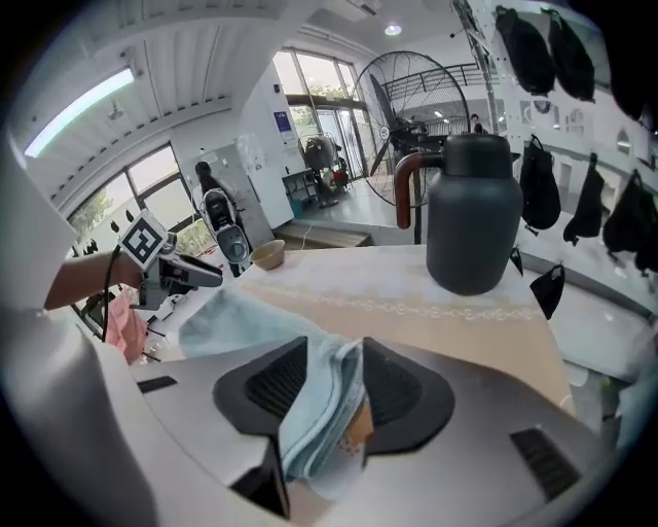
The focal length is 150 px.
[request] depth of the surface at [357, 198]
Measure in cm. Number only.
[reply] 286.6
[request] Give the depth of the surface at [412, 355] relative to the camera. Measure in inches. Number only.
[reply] 2.9
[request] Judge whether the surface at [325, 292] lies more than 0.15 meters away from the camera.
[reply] yes
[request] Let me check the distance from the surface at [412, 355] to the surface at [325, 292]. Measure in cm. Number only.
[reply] 23.2
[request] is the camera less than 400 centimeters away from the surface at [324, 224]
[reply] yes
